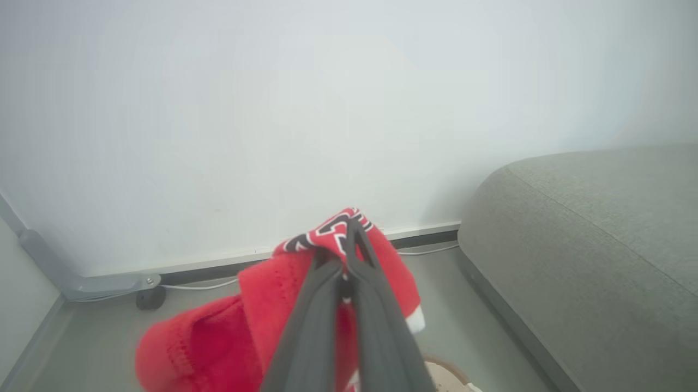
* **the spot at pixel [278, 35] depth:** 45.2 centimeters
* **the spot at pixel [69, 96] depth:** 41.8 centimeters
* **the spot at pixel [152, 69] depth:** 43.3 centimeters
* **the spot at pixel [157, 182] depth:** 54.2 centimeters
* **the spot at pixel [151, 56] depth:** 42.1 centimeters
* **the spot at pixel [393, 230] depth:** 80.1 centimeters
